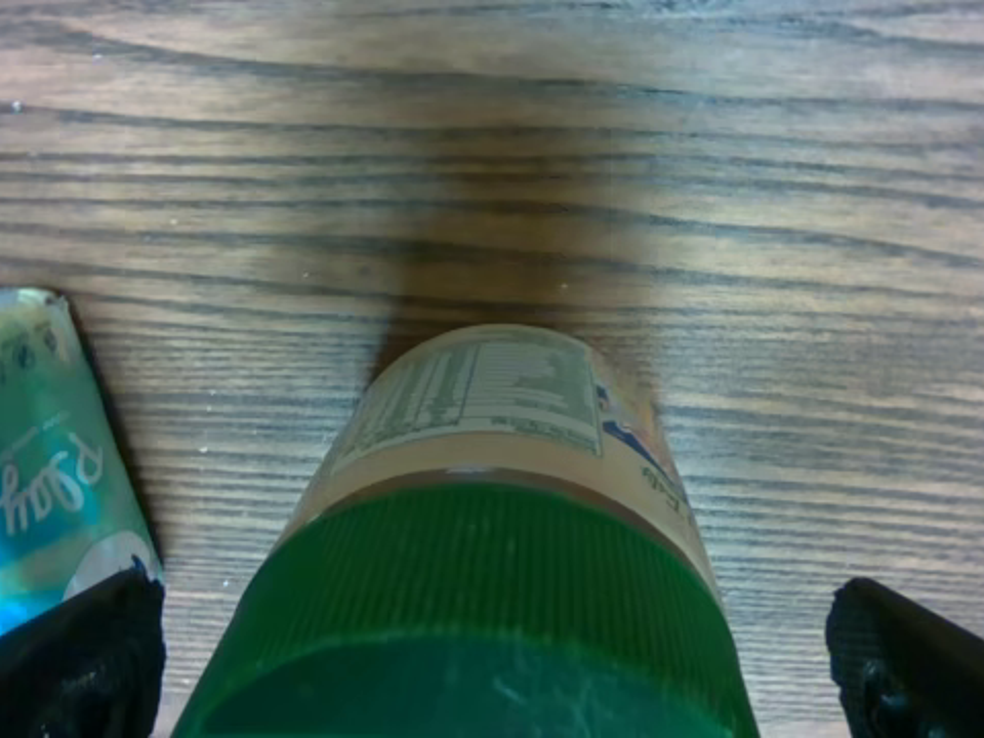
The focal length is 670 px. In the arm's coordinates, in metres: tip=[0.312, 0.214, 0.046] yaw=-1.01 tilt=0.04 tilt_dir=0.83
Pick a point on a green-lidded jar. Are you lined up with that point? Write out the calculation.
Green-lidded jar: at (480, 601)
Spot straight below the gripper: (516, 435)
Offset right in the image ≈ -0.002 m
Offset up in the image ≈ 0.025 m, ignoring height (the point only appears below the landing spot because of the viewpoint)
Image right, in the arm's axes = (cos(yaw), sin(yaw)) = (cos(-1.01), sin(-1.01)) = (0.532, -0.847)
Image up, in the arm's axes = (-sin(yaw), cos(yaw)) = (0.847, 0.532)
Move = offset right * image right + offset up * image up = -0.002 * (0.532, -0.847) + 0.025 * (0.847, 0.532) = (0.020, 0.015) m
New position = tip + move = (0.312, 0.214) + (0.020, 0.015) = (0.332, 0.229) m
Length of the move = sqrt(0.020^2 + 0.015^2) = 0.025 m
Lined up (within 0.02 m)? 0.025 >= 0.02, so no
